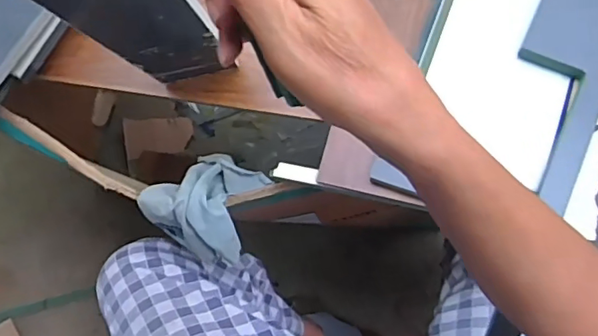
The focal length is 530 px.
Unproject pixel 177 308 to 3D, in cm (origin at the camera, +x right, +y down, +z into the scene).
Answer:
(-14.1, 16.4, 65.2)

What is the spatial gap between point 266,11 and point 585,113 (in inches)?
15.34

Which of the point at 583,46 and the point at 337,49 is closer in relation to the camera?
the point at 337,49

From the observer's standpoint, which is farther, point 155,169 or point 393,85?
point 155,169

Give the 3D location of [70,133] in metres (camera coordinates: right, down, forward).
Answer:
(-0.503, -0.081, 1.218)

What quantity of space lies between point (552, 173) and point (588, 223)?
9.4 cm

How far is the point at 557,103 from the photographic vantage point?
0.483m

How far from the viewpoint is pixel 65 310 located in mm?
1202

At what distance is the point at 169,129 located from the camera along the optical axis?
1.217 meters

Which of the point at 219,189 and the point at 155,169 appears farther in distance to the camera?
the point at 155,169

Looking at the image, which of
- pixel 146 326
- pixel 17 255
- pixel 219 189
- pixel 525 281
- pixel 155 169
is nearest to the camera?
pixel 525 281

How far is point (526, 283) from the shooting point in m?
0.276

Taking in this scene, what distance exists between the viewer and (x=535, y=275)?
26.9 centimetres

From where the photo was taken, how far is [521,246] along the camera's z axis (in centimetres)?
26.0

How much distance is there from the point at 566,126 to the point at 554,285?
248 millimetres

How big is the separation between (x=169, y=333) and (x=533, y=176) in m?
0.432

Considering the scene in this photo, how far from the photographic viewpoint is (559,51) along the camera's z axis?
486mm

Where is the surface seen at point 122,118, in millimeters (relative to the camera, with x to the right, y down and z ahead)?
(-393, -114, 1220)

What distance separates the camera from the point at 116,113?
4.041 ft

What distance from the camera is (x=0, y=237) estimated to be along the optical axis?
1.328m

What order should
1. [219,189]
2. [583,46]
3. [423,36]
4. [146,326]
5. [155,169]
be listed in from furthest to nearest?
[155,169] → [219,189] → [146,326] → [423,36] → [583,46]

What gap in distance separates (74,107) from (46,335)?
48.4 cm

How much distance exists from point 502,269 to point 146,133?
104.8 cm
